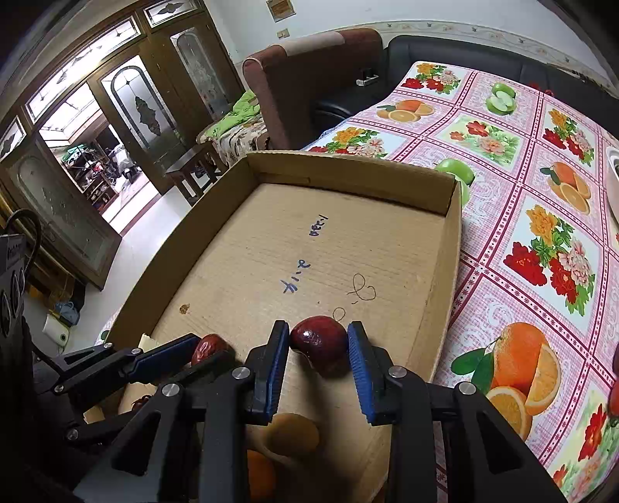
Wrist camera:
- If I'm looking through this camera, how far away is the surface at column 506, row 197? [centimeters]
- 15.7cm
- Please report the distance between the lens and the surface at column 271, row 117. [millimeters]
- 1067mm
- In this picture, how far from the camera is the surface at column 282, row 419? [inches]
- 3.8in
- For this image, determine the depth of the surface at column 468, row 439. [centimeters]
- 4.2cm
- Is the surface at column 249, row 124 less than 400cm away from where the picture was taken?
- Yes
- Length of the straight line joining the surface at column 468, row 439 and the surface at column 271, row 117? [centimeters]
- 135.0cm
